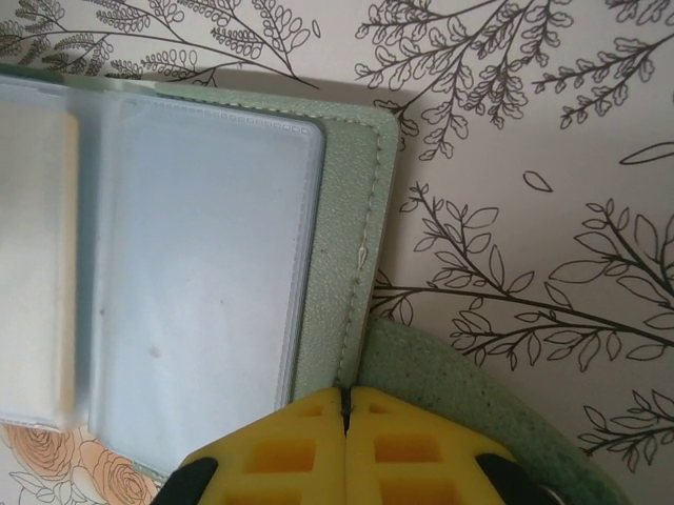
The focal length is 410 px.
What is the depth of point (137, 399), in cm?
11.4
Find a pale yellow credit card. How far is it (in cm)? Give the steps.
Pixel: (32, 263)
Edges: (39, 105), (39, 423)
Size in pixels = 423 − 105 = 318 px
Real size ≈ 9.1 cm
Distance = focal length × real size / size in pixels = 410 × 9.1 / 318 = 11.7 cm
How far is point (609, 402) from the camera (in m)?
0.075
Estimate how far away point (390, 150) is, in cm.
8.2
